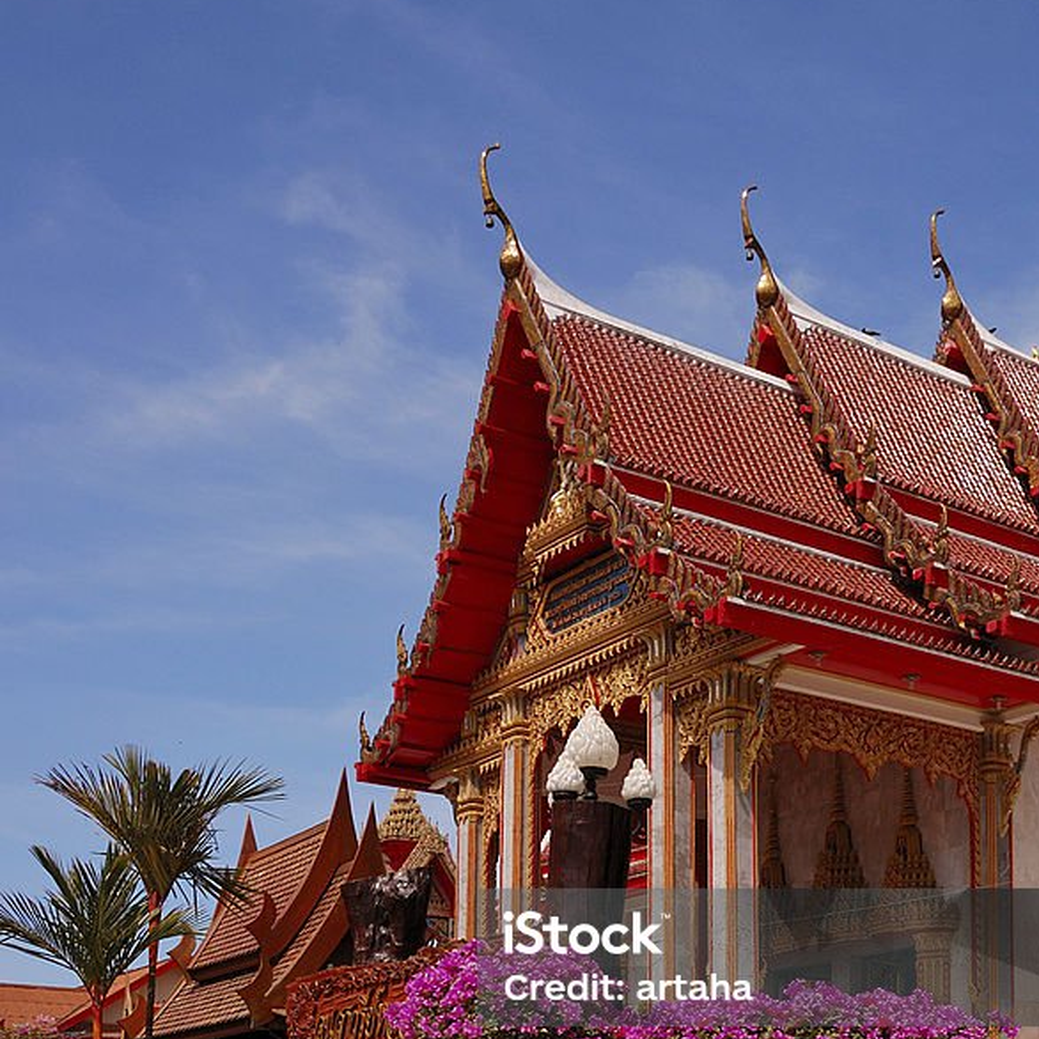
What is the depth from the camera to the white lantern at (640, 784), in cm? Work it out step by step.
Edge pixels: (638, 757), (638, 808)
Actual size across the line of sight ≈ 23.9 cm
Size in the image = 808 - 757 = 51 px
Focal length ≈ 1840 px
Distance = focal length * actual size / size in the image = 1840 * 23.9 / 51 = 862.3 cm
